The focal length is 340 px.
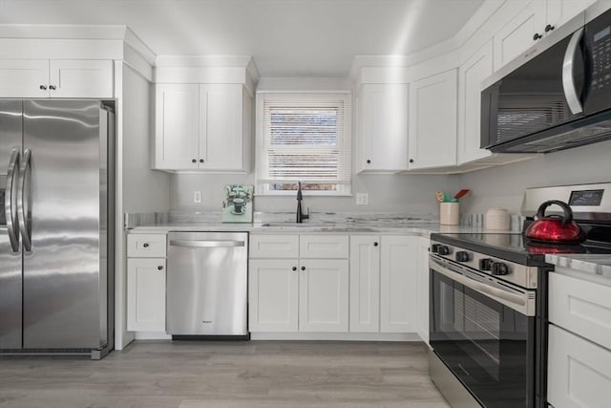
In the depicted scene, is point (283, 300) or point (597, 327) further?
point (283, 300)

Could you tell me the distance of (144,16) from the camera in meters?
2.38

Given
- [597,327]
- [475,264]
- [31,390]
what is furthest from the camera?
[31,390]

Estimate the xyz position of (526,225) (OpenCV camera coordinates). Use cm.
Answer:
(135, 13, 211)

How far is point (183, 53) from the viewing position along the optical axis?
294 cm

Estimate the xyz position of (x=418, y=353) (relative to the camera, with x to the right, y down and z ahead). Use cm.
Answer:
(85, 112, 259)

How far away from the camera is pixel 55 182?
2406 millimetres

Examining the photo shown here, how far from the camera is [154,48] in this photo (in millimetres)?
2852

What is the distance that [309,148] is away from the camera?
3.41 metres

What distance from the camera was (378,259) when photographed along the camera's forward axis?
2719 millimetres

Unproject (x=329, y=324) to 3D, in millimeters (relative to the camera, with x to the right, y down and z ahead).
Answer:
(192, 948, 2711)

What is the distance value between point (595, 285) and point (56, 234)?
295 cm

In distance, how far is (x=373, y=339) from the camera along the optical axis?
2805 millimetres

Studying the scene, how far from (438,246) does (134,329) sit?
235 cm

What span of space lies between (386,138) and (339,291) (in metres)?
1.36

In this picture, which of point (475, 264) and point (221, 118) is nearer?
point (475, 264)

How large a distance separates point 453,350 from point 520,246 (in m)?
0.69

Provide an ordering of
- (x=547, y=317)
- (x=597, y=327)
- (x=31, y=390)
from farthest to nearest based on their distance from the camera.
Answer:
(x=31, y=390)
(x=547, y=317)
(x=597, y=327)

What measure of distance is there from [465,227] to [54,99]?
10.7 feet

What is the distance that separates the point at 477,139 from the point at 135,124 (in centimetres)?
259

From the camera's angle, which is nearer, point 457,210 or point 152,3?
point 152,3

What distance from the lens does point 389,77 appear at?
295 centimetres

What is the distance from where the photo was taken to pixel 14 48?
8.34ft
